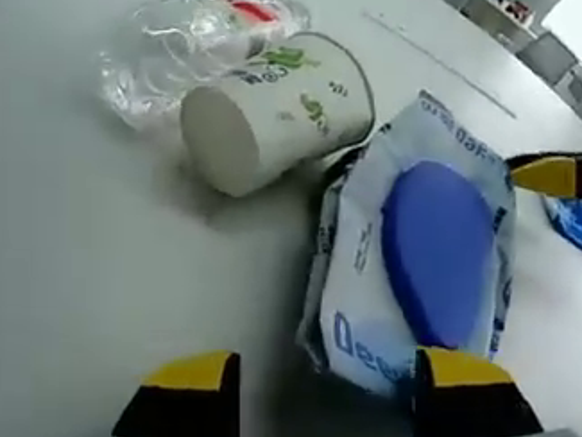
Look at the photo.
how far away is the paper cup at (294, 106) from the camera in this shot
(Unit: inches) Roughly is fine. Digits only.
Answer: 6
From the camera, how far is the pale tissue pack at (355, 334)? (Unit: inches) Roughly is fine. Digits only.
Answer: 4
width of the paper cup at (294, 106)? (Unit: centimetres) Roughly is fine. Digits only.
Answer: 5
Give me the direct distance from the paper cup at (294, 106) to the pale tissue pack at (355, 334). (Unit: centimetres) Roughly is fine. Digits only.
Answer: 10
